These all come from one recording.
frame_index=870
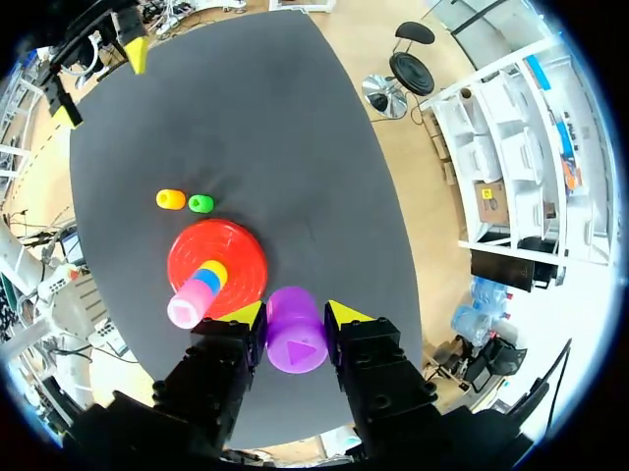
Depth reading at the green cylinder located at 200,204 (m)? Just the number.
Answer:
0.27
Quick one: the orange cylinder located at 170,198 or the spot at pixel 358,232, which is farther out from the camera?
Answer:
spot at pixel 358,232
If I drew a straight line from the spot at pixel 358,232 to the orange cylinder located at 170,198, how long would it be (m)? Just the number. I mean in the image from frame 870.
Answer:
0.32
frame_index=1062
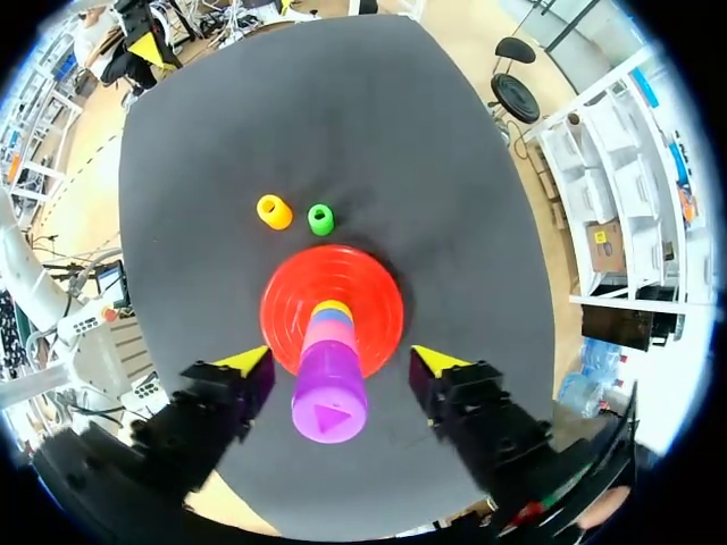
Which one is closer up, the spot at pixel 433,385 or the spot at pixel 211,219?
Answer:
spot at pixel 433,385
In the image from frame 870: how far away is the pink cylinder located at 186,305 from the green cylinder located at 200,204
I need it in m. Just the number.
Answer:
0.15
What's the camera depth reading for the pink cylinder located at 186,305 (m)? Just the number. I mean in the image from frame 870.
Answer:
0.16
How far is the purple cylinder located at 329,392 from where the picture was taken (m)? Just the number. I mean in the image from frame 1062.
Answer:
0.08
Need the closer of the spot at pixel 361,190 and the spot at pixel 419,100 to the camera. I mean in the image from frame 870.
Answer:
spot at pixel 361,190
